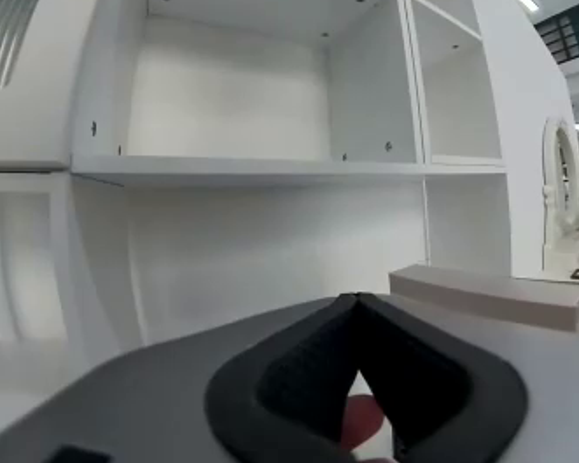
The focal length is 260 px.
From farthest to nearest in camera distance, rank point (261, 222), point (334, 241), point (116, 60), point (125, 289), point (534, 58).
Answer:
point (534, 58) → point (334, 241) → point (261, 222) → point (125, 289) → point (116, 60)

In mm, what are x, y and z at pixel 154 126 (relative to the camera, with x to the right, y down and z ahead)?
(-231, -161, 410)

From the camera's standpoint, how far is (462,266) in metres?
0.576

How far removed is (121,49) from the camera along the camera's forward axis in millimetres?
273

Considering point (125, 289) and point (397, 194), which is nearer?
point (125, 289)

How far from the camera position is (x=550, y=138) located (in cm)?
88.9

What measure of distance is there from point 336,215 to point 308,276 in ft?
0.456

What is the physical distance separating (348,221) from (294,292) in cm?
18.8

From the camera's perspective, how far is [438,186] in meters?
0.601

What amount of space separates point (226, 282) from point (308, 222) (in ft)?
0.624

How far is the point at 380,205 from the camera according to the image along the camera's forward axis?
59.9 cm

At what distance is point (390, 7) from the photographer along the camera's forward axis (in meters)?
0.298

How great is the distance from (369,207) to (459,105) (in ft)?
1.080

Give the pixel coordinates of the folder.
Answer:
(488, 294)

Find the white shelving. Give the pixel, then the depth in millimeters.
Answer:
(263,56), 452 millimeters

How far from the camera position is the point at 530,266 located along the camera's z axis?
90.2 centimetres

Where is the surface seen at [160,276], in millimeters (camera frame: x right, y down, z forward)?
(-215, 81, 450)

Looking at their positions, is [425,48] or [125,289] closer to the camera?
[125,289]

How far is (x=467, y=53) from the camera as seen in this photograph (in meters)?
0.417
